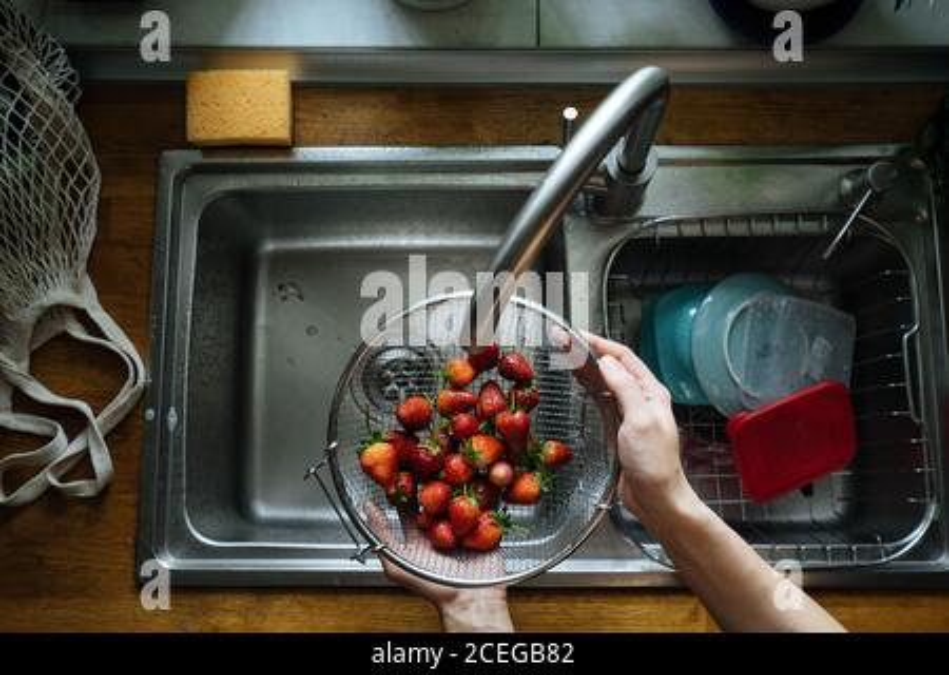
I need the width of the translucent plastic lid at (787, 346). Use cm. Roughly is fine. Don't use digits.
Twelve centimetres
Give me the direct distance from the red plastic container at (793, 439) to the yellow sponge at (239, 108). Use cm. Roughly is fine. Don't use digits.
Fifty-eight centimetres
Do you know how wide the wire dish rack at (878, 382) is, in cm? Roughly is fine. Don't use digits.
Thirty-three centimetres
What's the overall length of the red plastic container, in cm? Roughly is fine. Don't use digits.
Twelve centimetres
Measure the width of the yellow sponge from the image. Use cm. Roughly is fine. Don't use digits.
Nine centimetres
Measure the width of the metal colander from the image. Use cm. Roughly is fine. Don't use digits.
Twenty-five centimetres
